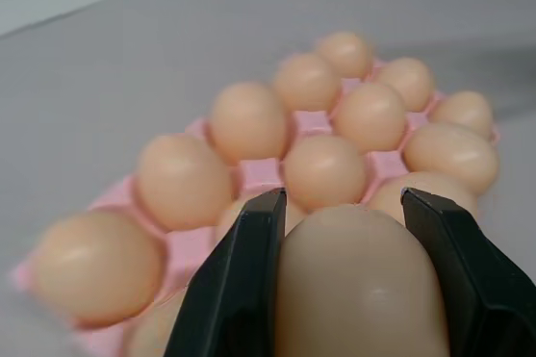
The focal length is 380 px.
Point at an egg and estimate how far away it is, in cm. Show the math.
Pixel: (97, 266)
Edge pixels: (45, 233), (151, 300)
Size in the image = √((151 - 45)² + (300 - 233)²) = 125 px
True size ≈ 4.3 cm
Depth = focal length × true size / size in the image = 380 × 4.3 / 125 = 13.1 cm
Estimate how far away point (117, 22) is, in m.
0.291
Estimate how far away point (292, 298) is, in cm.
7.3
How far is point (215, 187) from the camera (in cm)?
16.2
